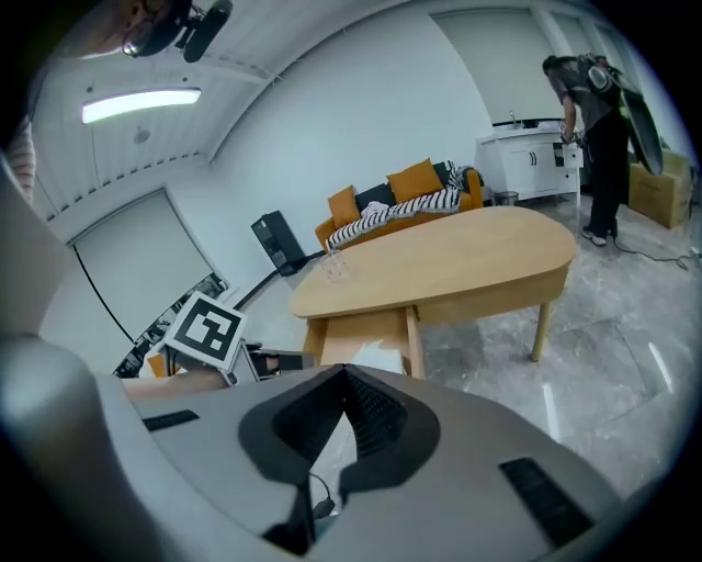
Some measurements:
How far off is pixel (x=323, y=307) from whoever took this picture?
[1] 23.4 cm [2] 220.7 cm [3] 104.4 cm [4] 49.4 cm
[4]
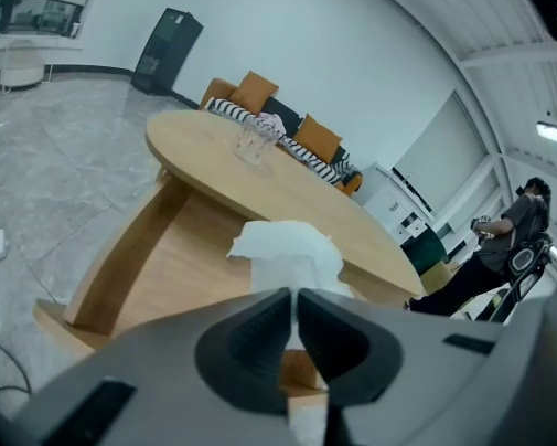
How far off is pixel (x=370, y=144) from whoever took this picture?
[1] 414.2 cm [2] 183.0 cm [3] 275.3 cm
[2]
